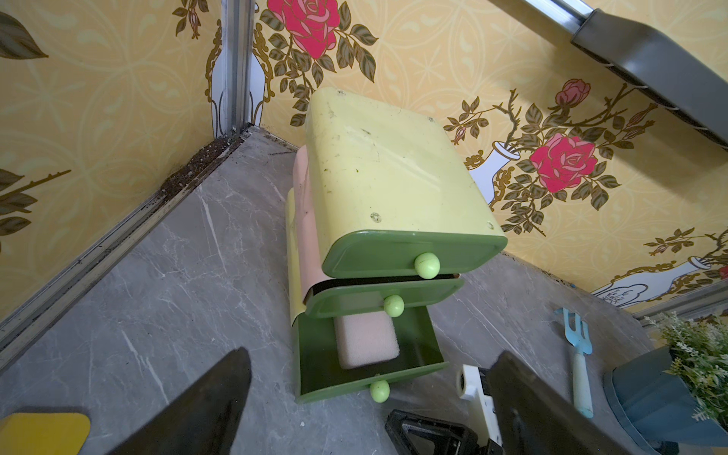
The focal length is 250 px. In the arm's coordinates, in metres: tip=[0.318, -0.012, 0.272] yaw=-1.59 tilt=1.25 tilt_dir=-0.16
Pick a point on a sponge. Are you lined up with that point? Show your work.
Sponge: at (367, 345)
Where the gripper would land, going straight down: (270, 437)
Gap right in the picture ~ 0.086 m
Gap up in the picture ~ 0.081 m
Picture right, in the arm's axes = (cos(yaw), sin(yaw)) = (cos(-1.59), sin(-1.59)) = (-0.019, -1.000)
Picture up, in the arm's axes = (-sin(yaw), cos(yaw)) = (1.000, -0.019)
Move = gap right * picture right + gap up * picture up = 0.086 * (-0.019, -1.000) + 0.081 * (1.000, -0.019) = (0.079, -0.088) m
Target = tip + move = (0.318, -0.012) + (0.079, -0.088) = (0.397, -0.100) m
Distance to move = sqrt(0.079**2 + (-0.088)**2) = 0.118 m
Lined up (within 0.02 m)? 0.118 >= 0.02, so no
